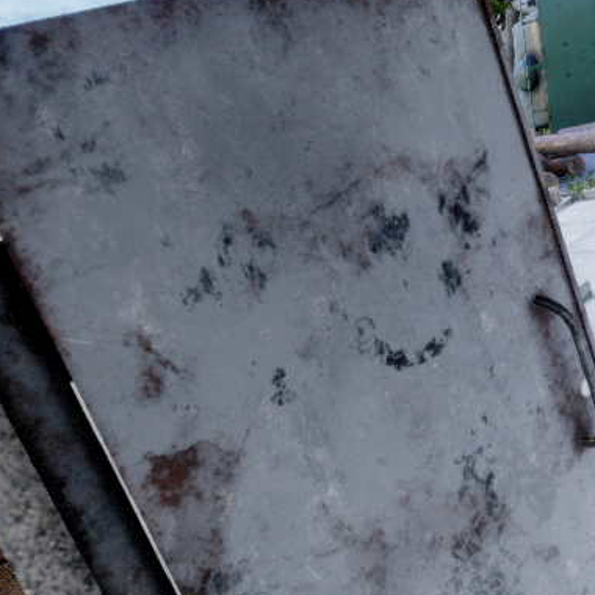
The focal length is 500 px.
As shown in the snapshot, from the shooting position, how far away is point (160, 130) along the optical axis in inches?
33.0

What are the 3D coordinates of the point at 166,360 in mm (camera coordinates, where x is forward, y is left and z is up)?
(864, 226, -106)

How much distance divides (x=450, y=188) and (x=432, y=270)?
0.63 feet

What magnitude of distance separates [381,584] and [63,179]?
3.29 feet

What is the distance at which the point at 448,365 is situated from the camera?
3.79 ft

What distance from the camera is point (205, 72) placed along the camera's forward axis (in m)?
0.87

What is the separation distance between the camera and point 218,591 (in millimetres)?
926

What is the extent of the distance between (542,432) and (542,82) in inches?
527

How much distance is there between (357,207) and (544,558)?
1012mm

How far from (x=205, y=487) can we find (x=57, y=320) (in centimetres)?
39

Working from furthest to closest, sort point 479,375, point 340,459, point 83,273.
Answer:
point 479,375 → point 340,459 → point 83,273

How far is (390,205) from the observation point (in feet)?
3.49

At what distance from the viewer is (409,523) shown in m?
1.12

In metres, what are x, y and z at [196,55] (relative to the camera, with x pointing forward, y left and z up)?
(0.86, 0.18, 0.43)

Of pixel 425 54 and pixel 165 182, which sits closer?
pixel 165 182

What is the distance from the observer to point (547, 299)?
49.2 inches

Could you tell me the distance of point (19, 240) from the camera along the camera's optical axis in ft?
2.47

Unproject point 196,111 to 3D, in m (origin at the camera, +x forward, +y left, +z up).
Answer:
(0.87, 0.18, 0.33)

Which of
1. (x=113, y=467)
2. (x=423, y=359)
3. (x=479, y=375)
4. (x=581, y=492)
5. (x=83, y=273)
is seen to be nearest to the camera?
(x=83, y=273)

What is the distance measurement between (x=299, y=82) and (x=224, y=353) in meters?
0.54

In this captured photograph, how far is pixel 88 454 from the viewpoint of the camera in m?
0.85

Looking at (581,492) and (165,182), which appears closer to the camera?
(165,182)

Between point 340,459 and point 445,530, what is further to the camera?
point 445,530
